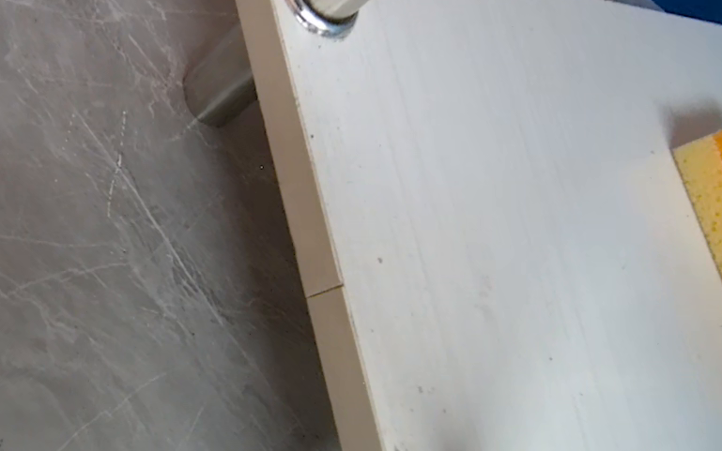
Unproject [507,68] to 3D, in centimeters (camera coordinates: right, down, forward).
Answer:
(4.9, -5.4, 27.8)

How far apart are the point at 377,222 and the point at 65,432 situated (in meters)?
0.112

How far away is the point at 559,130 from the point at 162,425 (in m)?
0.189

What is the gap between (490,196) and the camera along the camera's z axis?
243mm

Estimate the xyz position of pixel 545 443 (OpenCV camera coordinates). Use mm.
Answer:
(53, 65, 224)

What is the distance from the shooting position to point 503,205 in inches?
9.74

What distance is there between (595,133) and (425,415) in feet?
0.543

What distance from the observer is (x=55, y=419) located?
0.564 feet

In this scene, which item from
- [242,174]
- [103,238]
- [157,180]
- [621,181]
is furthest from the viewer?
[621,181]

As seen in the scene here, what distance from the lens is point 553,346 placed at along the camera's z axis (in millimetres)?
243

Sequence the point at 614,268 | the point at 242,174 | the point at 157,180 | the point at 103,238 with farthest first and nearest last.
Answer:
the point at 614,268 → the point at 242,174 → the point at 157,180 → the point at 103,238

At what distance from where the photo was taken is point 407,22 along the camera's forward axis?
24.1 cm

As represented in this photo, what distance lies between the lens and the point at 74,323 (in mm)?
185

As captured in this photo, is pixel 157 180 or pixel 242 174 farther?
pixel 242 174

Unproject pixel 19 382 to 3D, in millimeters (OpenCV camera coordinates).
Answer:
(-100, 44, 167)

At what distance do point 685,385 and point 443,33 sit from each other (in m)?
0.161

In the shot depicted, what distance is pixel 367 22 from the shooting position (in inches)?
8.90

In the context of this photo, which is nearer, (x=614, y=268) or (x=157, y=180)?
(x=157, y=180)

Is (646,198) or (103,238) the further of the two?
(646,198)

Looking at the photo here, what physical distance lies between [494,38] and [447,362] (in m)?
0.130

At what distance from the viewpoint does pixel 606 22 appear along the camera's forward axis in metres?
0.352

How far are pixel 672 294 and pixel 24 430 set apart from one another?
0.265m

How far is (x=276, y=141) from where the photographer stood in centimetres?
19.5
